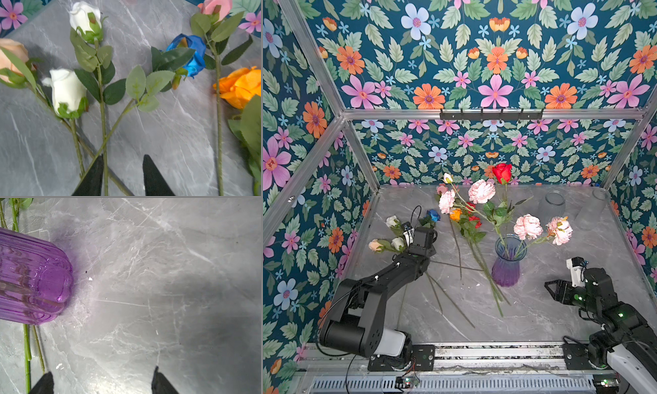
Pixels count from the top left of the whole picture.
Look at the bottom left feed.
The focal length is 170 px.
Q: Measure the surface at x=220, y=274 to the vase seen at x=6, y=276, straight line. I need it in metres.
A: Approx. 0.199m.
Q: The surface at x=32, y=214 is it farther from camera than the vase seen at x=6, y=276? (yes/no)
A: Yes.
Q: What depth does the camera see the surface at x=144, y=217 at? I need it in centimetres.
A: Approx. 18.9cm.
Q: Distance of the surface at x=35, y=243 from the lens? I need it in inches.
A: Approx. 6.7in.
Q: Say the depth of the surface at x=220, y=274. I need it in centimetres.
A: Approx. 15.5cm.
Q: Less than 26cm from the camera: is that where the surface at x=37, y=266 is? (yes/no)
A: Yes.
